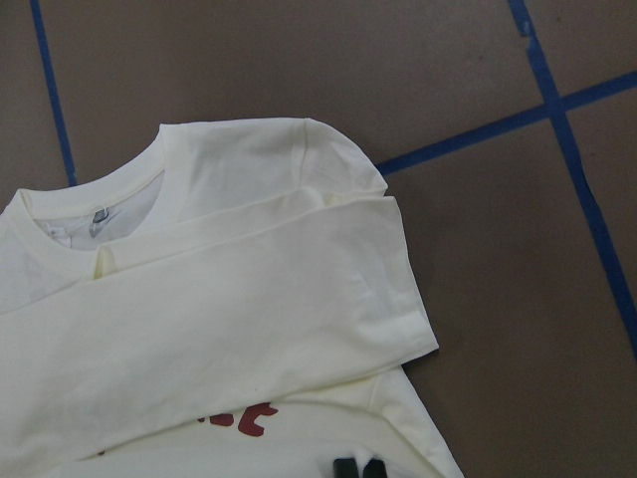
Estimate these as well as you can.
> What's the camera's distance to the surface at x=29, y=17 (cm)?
45.2 centimeters
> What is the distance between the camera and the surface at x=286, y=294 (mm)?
356 millimeters
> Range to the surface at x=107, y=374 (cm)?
39.5 centimeters
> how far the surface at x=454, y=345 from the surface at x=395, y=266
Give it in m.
0.068 meters
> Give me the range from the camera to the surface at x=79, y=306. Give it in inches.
16.1 inches
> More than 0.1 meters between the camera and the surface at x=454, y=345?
yep
